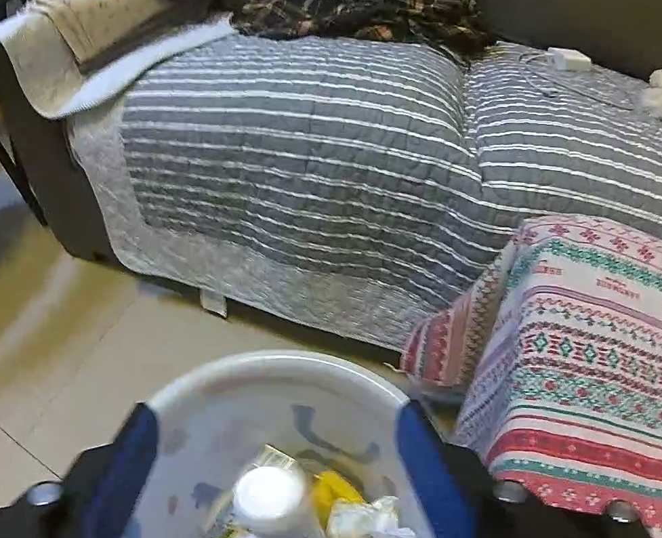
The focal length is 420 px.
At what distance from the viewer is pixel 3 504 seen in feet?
1.33

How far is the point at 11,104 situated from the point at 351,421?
0.70 meters

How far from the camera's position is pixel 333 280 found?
50.0 cm

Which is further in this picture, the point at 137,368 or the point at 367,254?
the point at 137,368

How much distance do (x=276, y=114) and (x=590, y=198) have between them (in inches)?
12.52

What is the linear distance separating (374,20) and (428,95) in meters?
0.23

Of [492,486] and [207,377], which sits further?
[207,377]

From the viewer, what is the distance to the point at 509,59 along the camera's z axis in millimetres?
570

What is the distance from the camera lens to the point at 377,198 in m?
0.41

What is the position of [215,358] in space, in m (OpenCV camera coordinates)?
(-0.176, 0.136, 0.613)

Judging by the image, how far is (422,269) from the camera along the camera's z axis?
1.448ft

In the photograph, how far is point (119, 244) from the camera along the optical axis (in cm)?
62.6

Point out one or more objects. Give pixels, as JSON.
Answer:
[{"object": "patterned striped cloth", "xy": [660, 372]}, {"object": "white-capped cylindrical bottle", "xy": [277, 511]}]

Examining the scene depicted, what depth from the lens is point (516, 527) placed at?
0.06 m

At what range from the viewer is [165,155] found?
1.550 ft

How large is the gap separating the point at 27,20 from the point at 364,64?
50.8 centimetres

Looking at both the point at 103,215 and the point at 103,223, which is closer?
the point at 103,215

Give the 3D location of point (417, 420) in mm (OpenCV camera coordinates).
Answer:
(23, 38, 102)
